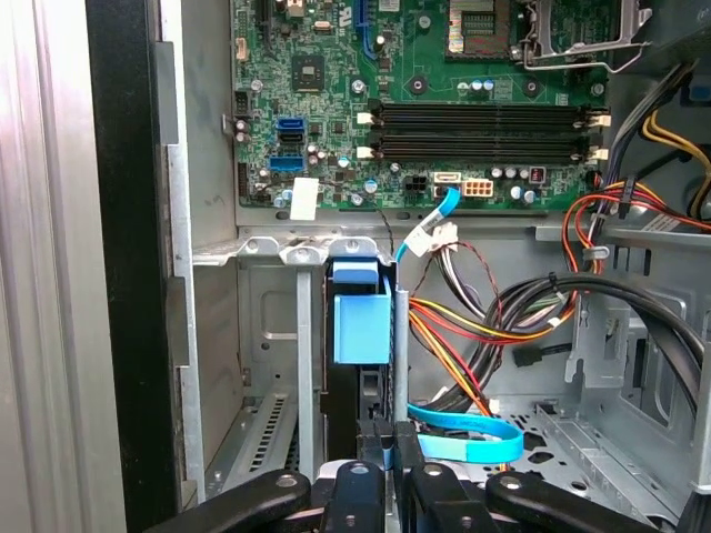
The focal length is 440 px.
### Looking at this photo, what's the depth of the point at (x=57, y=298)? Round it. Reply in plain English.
Looks like 0.32 metres.

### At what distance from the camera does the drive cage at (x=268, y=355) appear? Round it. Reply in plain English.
Approximately 0.32 metres.

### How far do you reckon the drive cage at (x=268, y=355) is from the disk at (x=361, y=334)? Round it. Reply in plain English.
It's about 0.18 metres.

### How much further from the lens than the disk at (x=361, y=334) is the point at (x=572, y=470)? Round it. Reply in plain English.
It's 0.09 metres deeper.

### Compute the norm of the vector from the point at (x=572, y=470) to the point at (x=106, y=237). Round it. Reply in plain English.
I get 0.27 metres.

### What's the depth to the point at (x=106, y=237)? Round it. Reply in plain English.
It's 0.14 metres away.

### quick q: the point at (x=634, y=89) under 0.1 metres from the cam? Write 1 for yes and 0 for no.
0

